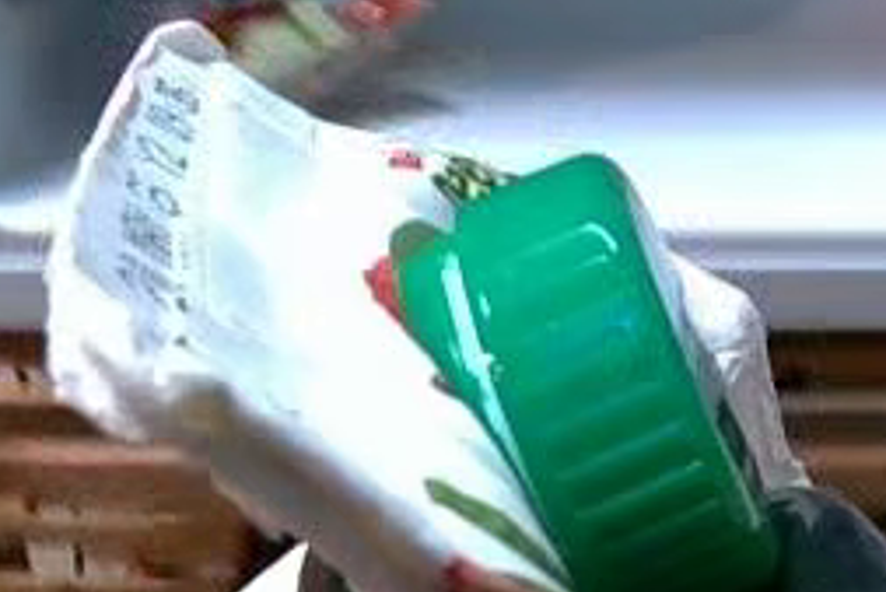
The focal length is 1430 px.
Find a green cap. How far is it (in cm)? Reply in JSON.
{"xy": [548, 317], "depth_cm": 7.4}
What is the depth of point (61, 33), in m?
0.465
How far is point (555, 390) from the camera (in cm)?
7.2
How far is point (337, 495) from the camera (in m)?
0.065
